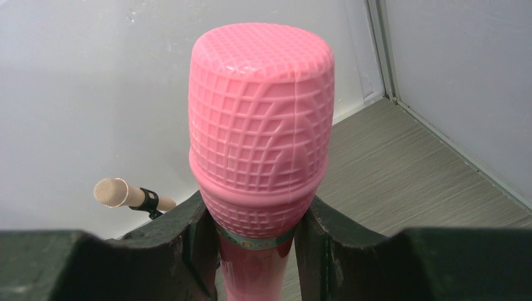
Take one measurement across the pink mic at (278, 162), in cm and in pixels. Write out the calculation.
Real size ≈ 4.1 cm
Edges: (189, 162), (327, 162)
Apparent size = 327 − 189 = 138 px
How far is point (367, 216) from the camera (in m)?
0.534
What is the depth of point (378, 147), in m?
0.624
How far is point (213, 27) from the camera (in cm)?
56.0
